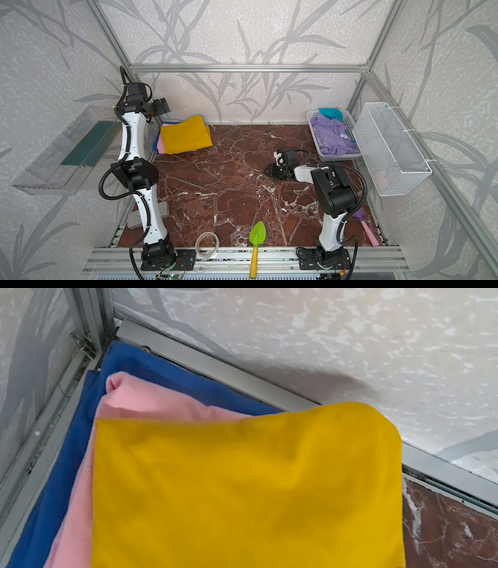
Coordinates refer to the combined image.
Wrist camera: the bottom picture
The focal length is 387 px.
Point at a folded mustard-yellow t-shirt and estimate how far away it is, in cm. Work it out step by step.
Pixel: (243, 554)
Edge pixels: (92, 560), (404, 560)
Span in pixels = 404 - 92 = 312 px
Physical span ~ 23.1 cm
Distance from the camera = focal length * physical span / span in pixels = 387 * 23.1 / 312 = 28.7 cm
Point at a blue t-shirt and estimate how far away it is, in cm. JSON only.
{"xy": [52, 507], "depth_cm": 28.7}
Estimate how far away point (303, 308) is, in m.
0.30
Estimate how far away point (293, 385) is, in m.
0.40
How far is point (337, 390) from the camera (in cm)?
37.8
